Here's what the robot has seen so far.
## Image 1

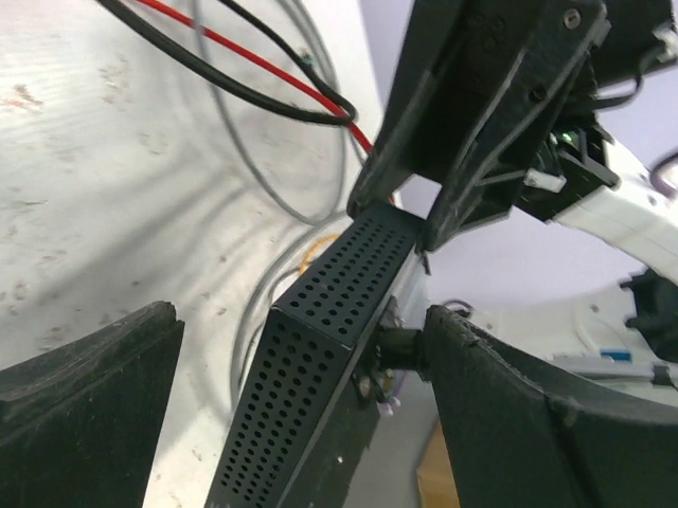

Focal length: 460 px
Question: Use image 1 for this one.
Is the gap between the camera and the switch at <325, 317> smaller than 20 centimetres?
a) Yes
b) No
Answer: a)

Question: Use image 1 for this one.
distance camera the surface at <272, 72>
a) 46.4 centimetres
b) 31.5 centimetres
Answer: a)

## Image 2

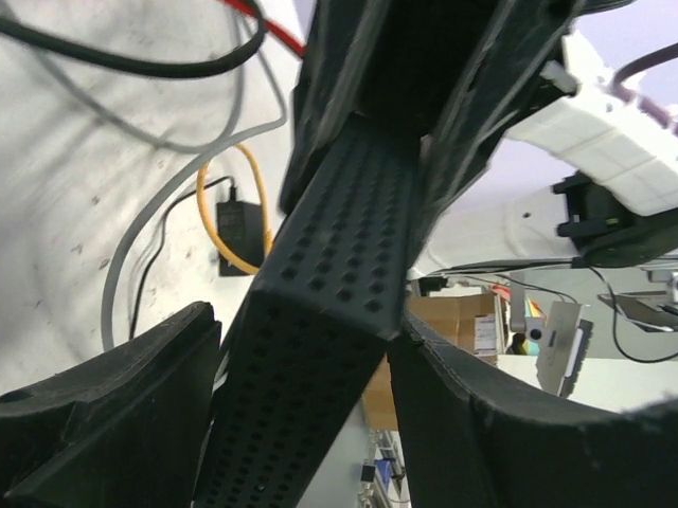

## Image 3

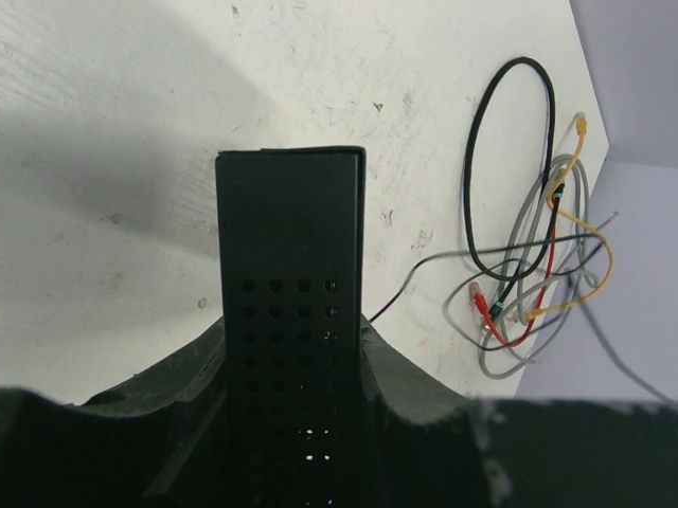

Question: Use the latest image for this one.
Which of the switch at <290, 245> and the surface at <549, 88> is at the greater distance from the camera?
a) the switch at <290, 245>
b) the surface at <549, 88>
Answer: b)

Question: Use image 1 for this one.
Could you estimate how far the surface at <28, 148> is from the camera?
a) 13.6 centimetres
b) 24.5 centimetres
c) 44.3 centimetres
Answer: b)

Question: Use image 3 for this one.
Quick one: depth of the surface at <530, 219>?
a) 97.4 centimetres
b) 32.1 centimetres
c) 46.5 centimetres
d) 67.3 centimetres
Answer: d)

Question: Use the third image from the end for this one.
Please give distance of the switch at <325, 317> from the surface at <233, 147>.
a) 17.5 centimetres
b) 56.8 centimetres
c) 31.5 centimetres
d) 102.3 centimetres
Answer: c)

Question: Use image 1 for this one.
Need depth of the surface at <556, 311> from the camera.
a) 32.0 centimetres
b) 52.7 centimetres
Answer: b)

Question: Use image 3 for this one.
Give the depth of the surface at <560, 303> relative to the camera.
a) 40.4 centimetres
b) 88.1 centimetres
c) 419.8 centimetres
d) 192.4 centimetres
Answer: b)

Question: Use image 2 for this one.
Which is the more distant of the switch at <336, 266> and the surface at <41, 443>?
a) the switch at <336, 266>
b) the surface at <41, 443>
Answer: a)

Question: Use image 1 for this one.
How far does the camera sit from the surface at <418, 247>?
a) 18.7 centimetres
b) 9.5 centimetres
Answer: a)

